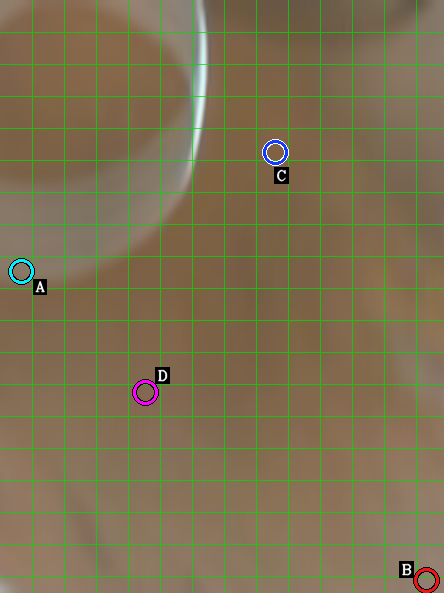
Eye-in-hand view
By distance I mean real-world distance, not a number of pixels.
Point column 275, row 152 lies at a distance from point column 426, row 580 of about 0.295 m.
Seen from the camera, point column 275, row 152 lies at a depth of 0.329 m.
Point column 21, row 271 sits 0.348 m from the camera.
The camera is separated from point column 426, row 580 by 0.465 m.
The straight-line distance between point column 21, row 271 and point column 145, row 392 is 0.091 m.
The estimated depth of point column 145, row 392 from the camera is 0.385 m.
